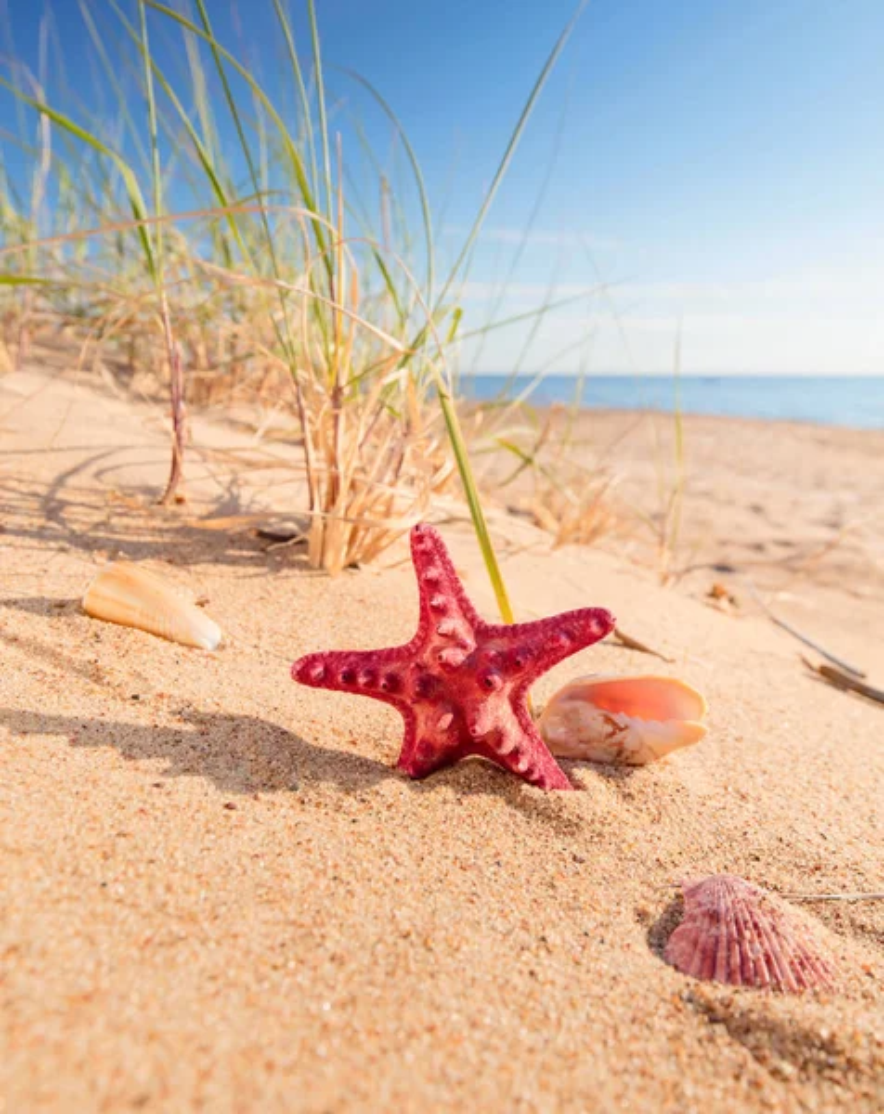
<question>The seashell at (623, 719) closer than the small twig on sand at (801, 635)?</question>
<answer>yep</answer>
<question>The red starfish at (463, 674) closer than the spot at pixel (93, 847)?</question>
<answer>nope</answer>
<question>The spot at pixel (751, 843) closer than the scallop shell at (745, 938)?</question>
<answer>nope</answer>
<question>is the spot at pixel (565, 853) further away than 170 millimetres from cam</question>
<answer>yep</answer>
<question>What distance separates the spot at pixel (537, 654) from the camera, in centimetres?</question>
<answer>about 33.8 centimetres</answer>
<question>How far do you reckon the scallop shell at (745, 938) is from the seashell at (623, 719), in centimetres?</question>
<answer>about 10.2 centimetres</answer>
